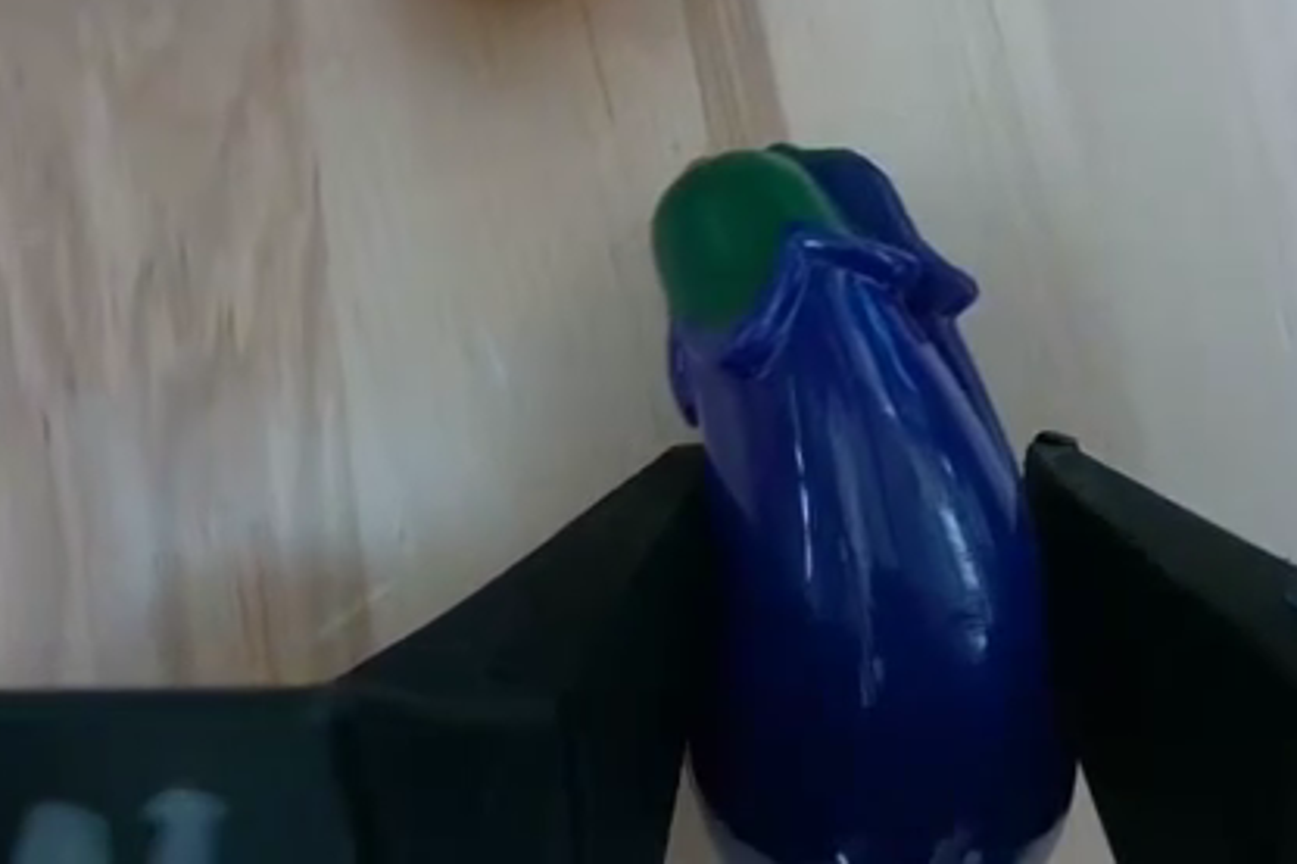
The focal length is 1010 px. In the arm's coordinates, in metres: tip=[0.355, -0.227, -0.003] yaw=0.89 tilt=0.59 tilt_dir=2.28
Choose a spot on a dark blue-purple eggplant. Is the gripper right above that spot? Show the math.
Dark blue-purple eggplant: at (855, 534)
Where the gripper would land: (858, 489)
Offset right in the image ≈ -0.006 m
Offset up in the image ≈ -0.005 m
Image right, in the arm's axes = (cos(yaw), sin(yaw)) = (cos(0.89), sin(0.89)) = (0.629, 0.777)
Image up, in the arm's axes = (-sin(yaw), cos(yaw)) = (-0.777, 0.629)
Move = offset right · image right + offset up · image up = -0.006 · (0.629, 0.777) + (-0.005) · (-0.777, 0.629) = (0.000, -0.008) m
Target = tip + move = (0.355, -0.227) + (0.000, -0.008) = (0.355, -0.235) m
Length of the move = √(0.000² + (-0.008)²) = 0.008 m
Lined up (within 0.02 m)? 0.008 < 0.02, so yes
